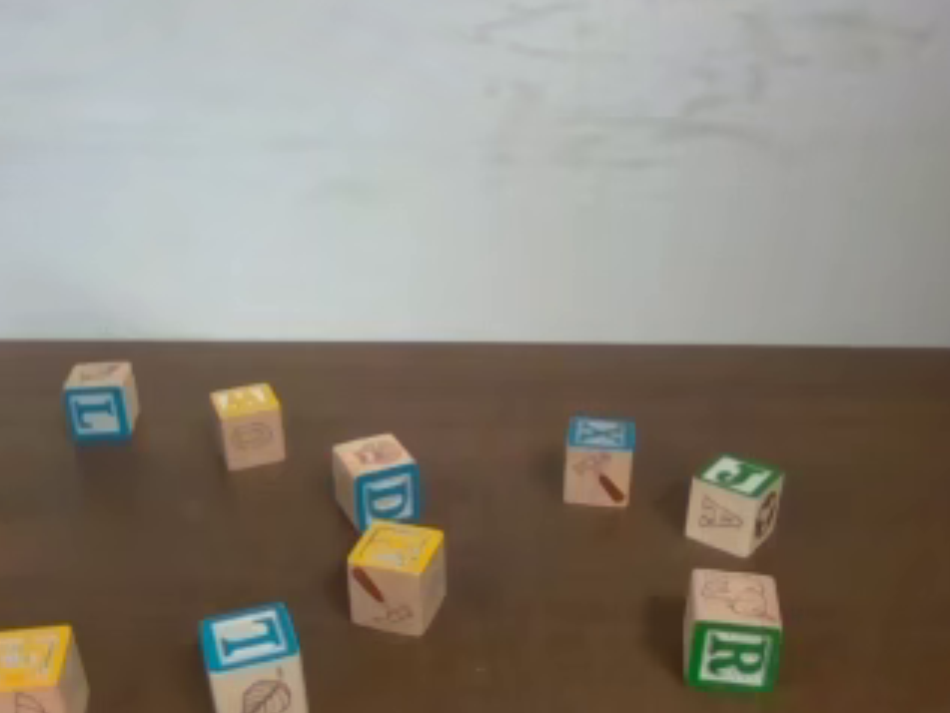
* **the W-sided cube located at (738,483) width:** 3.6 centimeters
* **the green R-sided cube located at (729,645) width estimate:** 3.2 centimeters
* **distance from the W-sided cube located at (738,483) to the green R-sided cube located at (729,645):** 9.4 centimeters
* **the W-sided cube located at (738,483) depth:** 41.0 centimeters
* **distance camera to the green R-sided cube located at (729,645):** 33.7 centimeters
